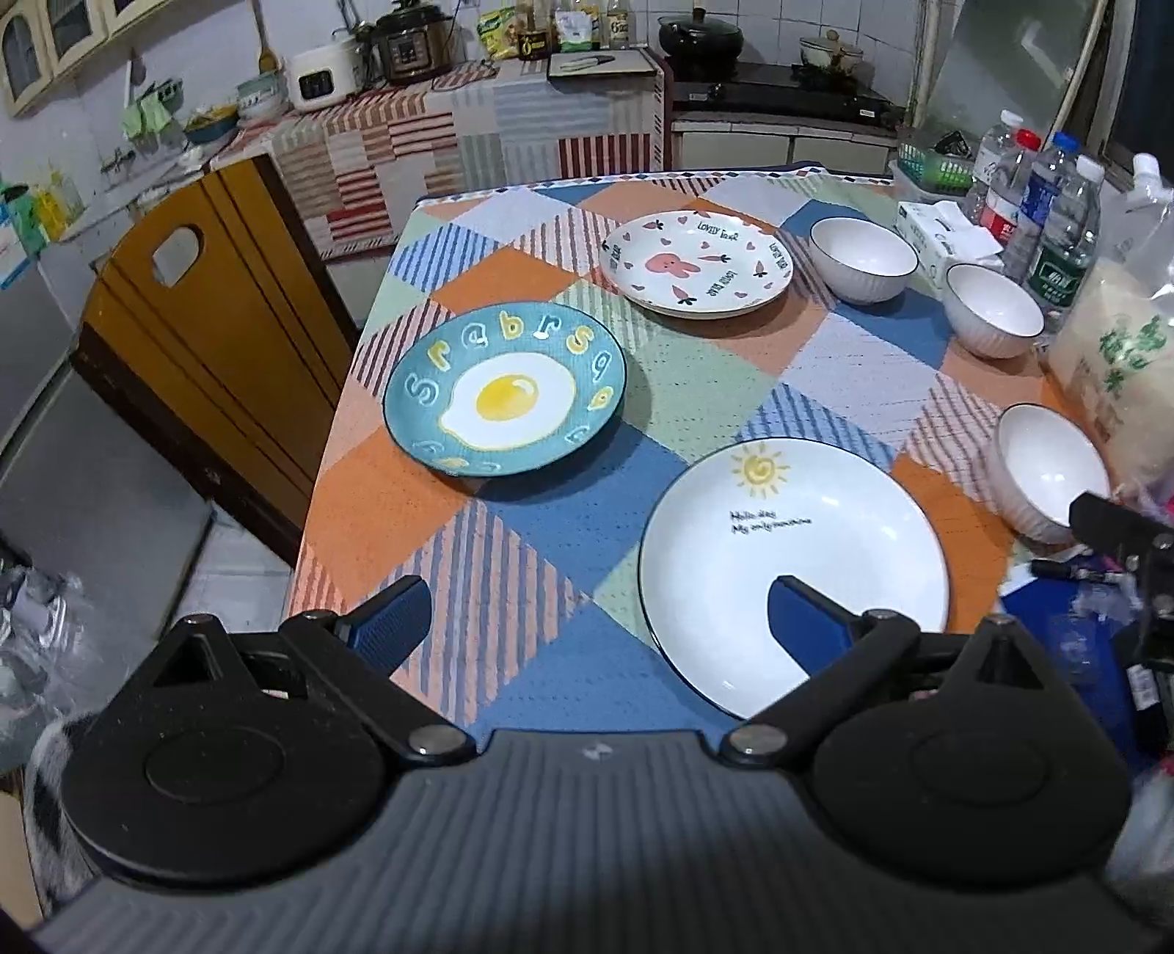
Tell me the width of the blue plate at (511, 385) in the real world. (in millimeters) Number only.
196

Which of these two is further from the camera: the white round plate at (760, 511), the white bowl at (866, 249)?
white bowl

Camera distance of the blue plate at (511, 385) (millimeters)? Number only.
457

